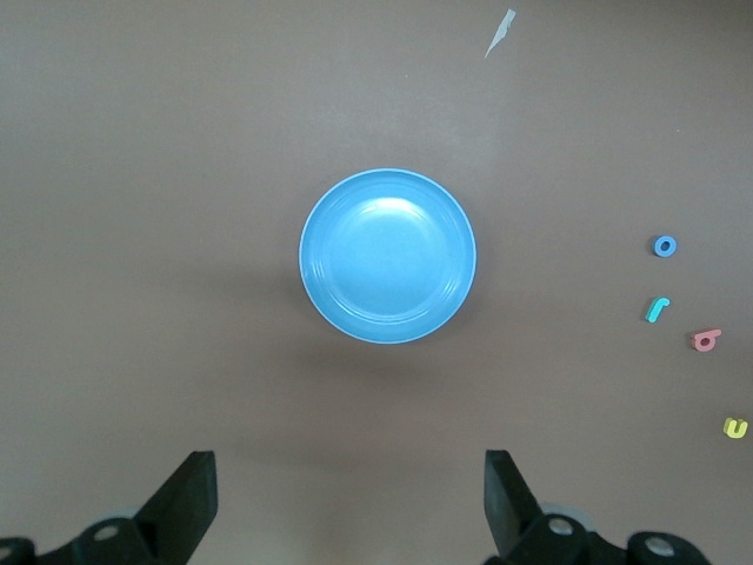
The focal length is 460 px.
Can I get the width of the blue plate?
Roughly 19.7cm.
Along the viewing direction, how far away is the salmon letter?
It's roughly 55.5cm from the lens.
